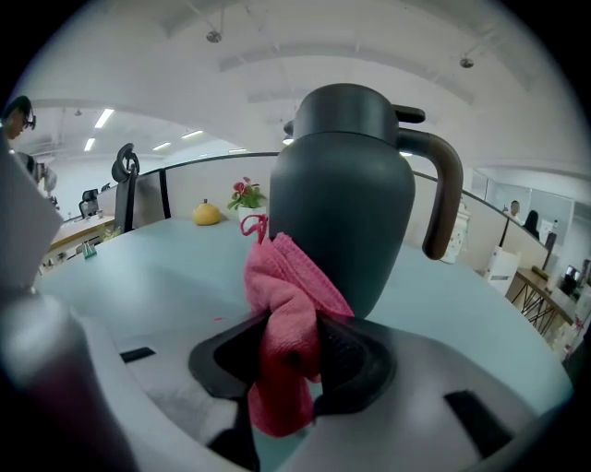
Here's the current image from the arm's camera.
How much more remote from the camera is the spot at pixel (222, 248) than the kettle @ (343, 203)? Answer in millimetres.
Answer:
205 millimetres.
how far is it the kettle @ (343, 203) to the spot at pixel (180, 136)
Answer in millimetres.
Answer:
Roughly 6366 millimetres.
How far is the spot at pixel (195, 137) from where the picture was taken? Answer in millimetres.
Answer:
The camera is 3682 millimetres from the spot at pixel (195, 137).
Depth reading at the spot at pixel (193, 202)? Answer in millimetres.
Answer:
Looks like 518 millimetres.
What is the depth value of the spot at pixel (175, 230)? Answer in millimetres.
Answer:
That's 388 millimetres.
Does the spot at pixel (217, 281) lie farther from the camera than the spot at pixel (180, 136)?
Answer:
No.
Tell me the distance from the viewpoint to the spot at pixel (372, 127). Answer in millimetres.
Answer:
Estimated at 75 millimetres.
